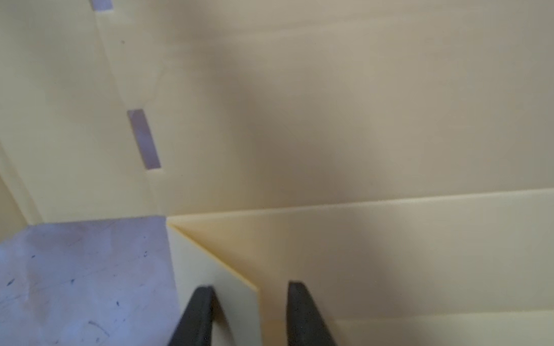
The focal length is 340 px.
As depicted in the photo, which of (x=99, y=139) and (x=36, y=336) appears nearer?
(x=99, y=139)

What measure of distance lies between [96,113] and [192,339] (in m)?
0.060

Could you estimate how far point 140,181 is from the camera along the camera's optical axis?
0.337ft

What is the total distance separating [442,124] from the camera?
0.093 metres

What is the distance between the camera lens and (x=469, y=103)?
0.297 feet

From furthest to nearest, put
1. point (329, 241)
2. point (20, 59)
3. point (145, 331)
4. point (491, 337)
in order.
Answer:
point (145, 331), point (491, 337), point (329, 241), point (20, 59)

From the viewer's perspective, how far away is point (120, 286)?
16.0 centimetres

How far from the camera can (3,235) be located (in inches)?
4.22

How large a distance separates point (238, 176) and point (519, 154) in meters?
0.076

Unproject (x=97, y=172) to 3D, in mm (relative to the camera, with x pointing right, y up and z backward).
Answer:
(-56, 0, -101)

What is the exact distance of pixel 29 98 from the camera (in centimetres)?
8.7

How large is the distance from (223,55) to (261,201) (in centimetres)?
4.2

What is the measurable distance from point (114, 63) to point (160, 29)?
0.016 m

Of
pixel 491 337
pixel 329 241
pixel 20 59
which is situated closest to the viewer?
pixel 20 59

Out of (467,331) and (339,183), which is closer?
(339,183)

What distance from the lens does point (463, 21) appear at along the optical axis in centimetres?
8.0

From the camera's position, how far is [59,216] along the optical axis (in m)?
0.110

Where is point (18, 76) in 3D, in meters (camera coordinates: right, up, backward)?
(-0.070, 0.024, -0.083)

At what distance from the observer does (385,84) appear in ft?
0.287

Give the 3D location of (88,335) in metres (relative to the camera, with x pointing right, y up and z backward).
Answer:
(-0.080, -0.063, -0.148)

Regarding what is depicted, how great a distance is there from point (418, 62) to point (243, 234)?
68 millimetres

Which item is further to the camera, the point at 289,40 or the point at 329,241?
the point at 329,241

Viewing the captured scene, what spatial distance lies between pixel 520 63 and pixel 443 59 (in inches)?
0.71
